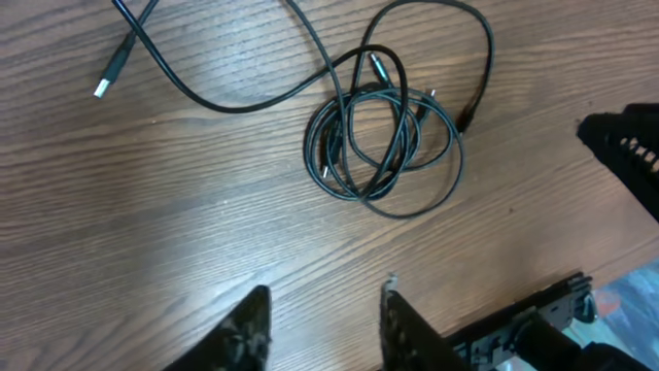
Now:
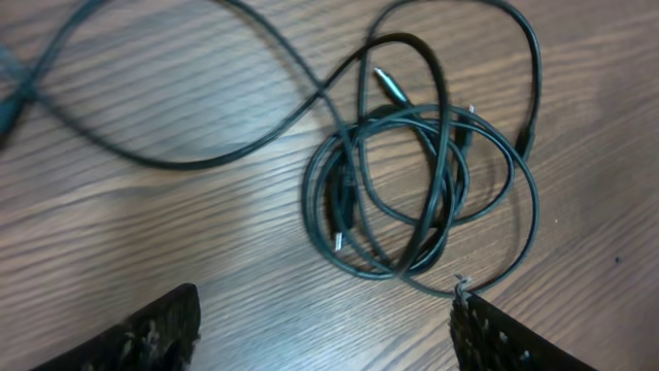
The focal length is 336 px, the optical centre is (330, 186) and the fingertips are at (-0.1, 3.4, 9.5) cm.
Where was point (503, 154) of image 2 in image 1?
[448, 127]
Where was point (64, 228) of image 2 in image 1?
[149, 139]
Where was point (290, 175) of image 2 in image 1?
[299, 122]
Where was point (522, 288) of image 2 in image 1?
[441, 219]
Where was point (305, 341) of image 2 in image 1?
[292, 232]
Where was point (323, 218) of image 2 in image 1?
[316, 155]
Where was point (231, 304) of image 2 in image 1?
[249, 202]
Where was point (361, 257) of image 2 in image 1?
[338, 183]
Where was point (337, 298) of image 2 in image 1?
[317, 208]
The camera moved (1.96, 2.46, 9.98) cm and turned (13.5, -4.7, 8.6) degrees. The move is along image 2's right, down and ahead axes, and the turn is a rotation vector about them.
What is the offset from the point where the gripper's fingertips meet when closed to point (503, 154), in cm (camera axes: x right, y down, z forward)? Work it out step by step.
In image 1: (448, 127)
Lens distortion: small
Corrected for the turn = (448, 127) rotated by (-13.5, 4.7, -8.6) degrees = (473, 187)
Shift in y = 187 - 154 = 33 px
Pixels from centre = 187 - 186 = 1 px
Depth = (focal length × move down - pixels from centre × move ahead) / shift = (336 × 2.46 - 1 × 9.98) / 33 = (826.56 - 9.98) / 33 = 816.58 / 33 = 24.7 cm
Right of the camera = (x - centre x) × depth / focal length = (503 - 330) × 24.7 / 336 = 12.7 cm
Down from the camera = (y - centre y) × depth / focal length = (154 - 186) × 24.7 / 336 = -2.4 cm
From the fingertips = (right, down, depth) - fingertips = (12.7, -2.4, 24.7) - (-0.1, 3.4, 9.5) = (12.8, -5.8, 15.2) cm
Is that point where the fingertips would close? no
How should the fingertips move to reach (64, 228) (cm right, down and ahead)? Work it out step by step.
In image 1: (149, 139)
Lens distortion: small
Corrected for the turn = (149, 139) rotated by (-13.5, 4.7, -8.6) degrees = (184, 243)
Shift in x = 184 - 64 = 120 px
Pixels from centre = 184 - 330 = -146 px
Depth = (focal length × move right - pixels from centre × move ahead) / shift = (336 × 1.96 - (-146) × 9.98) / 120 = (658.56 - (-1457.08)) / 120 = 2115.64 / 120 = 17.6 cm
Right of the camera ≈ -14.1 cm
Down from the camera ≈ 2.2 cm
From the fingertips = (right, down, depth) - fingertips = (-14.1, 2.2, 17.6) - (-0.1, 3.4, 9.5) = (-14.0, -1.2, 8.1) cm
Is that point where the fingertips would close? no
